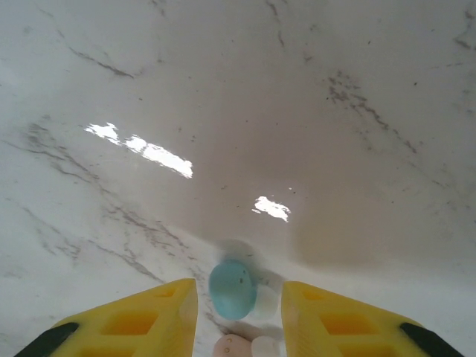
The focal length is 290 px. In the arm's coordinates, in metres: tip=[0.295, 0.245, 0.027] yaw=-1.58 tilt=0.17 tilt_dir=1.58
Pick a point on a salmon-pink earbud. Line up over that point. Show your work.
Salmon-pink earbud: at (232, 346)
Spot straight below the gripper: (245, 273)
Gap right in the image ≈ -0.005 m
Gap up in the image ≈ -0.041 m
Image right, in the arm's axes = (cos(yaw), sin(yaw)) = (cos(-1.58), sin(-1.58)) = (-0.009, -1.000)
Image up, in the arm's axes = (-sin(yaw), cos(yaw)) = (1.000, -0.009)
Move = gap right * image right + gap up * image up = -0.005 * (-0.009, -1.000) + (-0.041) * (1.000, -0.009) = (-0.041, 0.005) m
Target = tip + move = (0.295, 0.245) + (-0.041, 0.005) = (0.254, 0.250) m
Distance to move = sqrt((-0.041)^2 + 0.005^2) = 0.041 m
Already lined up (within 0.02 m)? 0.041 >= 0.02, so no
